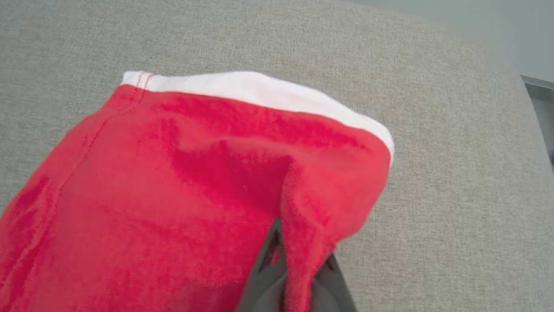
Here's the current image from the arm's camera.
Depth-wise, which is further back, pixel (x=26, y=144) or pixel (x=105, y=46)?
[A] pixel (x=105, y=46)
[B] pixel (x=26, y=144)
[A]
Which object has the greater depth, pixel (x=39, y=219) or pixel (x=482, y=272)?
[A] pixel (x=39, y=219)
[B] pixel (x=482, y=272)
[B]
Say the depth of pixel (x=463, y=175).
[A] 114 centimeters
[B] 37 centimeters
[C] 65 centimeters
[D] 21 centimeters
[D]
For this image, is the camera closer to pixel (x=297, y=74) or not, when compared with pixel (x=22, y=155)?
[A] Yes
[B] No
[B]
